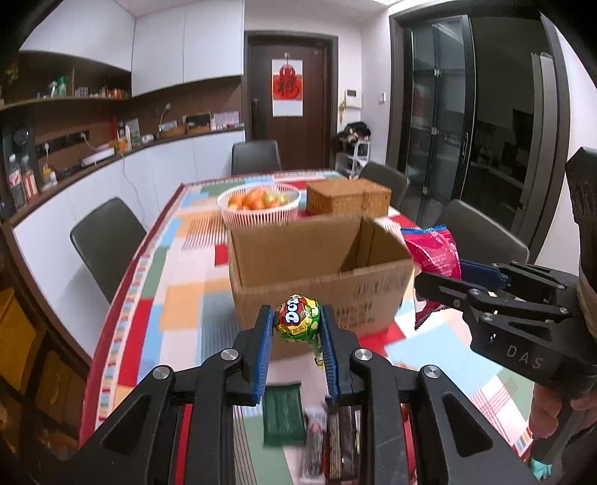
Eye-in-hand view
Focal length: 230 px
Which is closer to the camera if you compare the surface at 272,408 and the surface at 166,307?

Closer: the surface at 272,408

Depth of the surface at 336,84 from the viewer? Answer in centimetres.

Maybe 189.9 cm.

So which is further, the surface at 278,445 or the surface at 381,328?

Farther: the surface at 381,328

